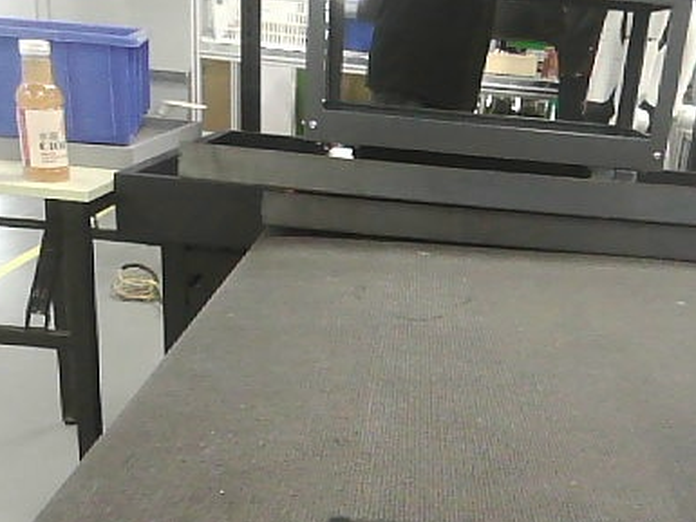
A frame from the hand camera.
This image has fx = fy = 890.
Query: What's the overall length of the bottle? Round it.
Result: The estimated length of the bottle is 19 centimetres.
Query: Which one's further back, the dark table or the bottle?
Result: Between the bottle and the dark table, the one that lies farther from the camera is the bottle.
